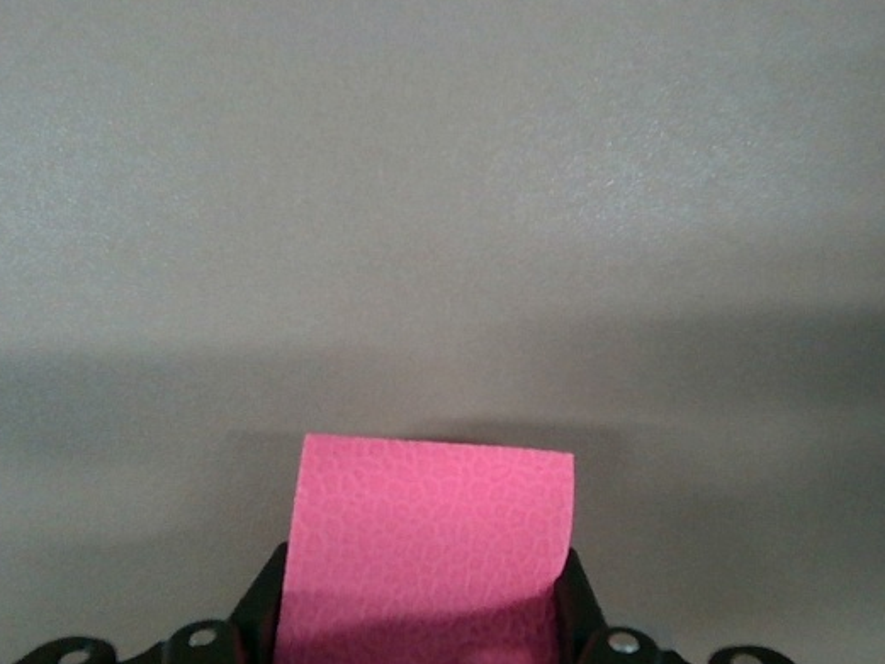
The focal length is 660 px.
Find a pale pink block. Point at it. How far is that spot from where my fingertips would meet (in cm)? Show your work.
Where the fingertips would meet: at (427, 597), depth: about 16.4 cm
Pale pink block: at (417, 642), depth: about 12.4 cm
Forward = object depth - fingertip depth = 12.4 - 16.4 = -4.0 cm
Right of the fingertips: about 0.0 cm
Down from the fingertips: about -0.7 cm
Straight-line distance = sqrt(forward^2 + right^2 + down^2) = sqrt((-4.0)^2 + 0.0^2 + (-0.7)^2) = 4.1 cm
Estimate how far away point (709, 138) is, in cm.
18.8
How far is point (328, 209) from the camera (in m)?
0.184
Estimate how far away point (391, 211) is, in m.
0.185
